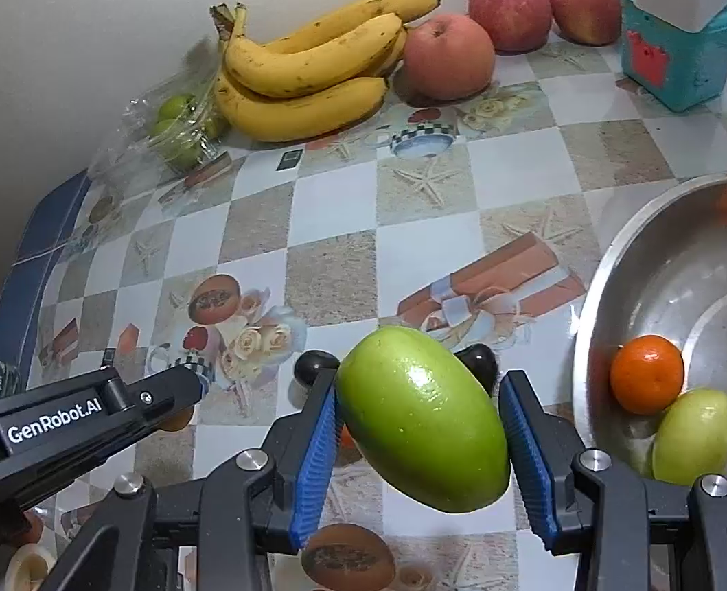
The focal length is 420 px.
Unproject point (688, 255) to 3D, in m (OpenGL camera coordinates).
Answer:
(0.174, 0.020, -0.177)

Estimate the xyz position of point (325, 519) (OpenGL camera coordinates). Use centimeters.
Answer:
(-2.3, -11.9, -20.2)

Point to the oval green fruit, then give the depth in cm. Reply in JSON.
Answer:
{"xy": [425, 427], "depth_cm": 9.3}

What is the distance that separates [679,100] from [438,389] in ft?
0.911

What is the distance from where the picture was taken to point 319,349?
0.247m

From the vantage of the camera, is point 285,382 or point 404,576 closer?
point 404,576

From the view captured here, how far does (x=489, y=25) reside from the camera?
282 mm

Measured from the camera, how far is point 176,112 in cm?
42.0

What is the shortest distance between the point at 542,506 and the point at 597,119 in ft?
0.880

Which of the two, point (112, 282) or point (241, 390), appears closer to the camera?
point (241, 390)

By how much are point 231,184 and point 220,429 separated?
207 mm

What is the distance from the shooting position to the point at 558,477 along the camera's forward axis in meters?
0.069

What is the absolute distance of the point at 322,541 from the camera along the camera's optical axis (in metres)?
0.197

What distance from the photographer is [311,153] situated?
32.7 cm

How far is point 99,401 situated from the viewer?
9.7 cm

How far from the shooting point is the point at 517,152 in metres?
0.251

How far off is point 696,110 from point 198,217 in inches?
16.27

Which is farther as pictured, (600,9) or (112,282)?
(112,282)
